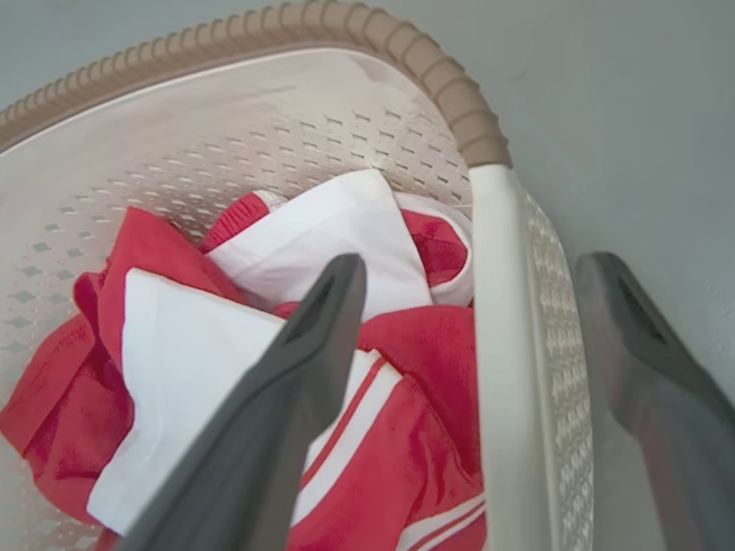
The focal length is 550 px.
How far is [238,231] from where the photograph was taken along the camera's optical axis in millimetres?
253

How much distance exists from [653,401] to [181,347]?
20.2cm

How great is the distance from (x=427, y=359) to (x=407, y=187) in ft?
0.234

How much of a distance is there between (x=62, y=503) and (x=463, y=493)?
17.3cm

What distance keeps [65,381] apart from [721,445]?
26.8 centimetres

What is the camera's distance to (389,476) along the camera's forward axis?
0.212 m

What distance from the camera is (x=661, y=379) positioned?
73mm

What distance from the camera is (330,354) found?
9.1cm

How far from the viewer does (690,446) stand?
0.215 ft

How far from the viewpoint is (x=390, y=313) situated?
222 mm

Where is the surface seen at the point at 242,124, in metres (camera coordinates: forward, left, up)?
(0.205, 0.045, 0.056)

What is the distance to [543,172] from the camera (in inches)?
9.20

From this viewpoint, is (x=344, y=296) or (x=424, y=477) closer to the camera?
(x=344, y=296)

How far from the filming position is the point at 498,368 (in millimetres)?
93

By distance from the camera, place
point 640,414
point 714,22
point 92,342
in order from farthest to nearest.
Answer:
point 92,342, point 714,22, point 640,414

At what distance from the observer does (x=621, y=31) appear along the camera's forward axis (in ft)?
0.719

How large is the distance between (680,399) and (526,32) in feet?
0.722

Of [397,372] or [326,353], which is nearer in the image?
[326,353]

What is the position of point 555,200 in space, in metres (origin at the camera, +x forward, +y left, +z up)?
(0.230, -0.083, 0.033)

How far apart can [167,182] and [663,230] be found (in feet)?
0.693

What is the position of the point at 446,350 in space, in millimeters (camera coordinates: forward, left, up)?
(213, -31, -29)

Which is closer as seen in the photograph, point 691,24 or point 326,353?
point 326,353

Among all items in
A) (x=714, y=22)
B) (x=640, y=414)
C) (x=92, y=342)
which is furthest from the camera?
(x=92, y=342)
